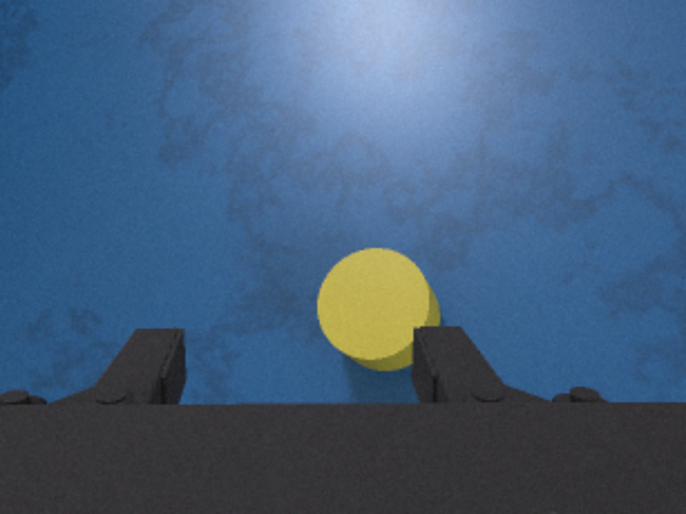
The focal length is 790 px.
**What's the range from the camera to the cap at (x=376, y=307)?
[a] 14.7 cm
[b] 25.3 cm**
b

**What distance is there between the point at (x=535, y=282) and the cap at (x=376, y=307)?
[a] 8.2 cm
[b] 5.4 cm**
b

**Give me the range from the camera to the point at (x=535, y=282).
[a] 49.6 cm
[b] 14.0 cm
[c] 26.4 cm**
c

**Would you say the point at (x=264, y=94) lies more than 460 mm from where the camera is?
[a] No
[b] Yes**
a

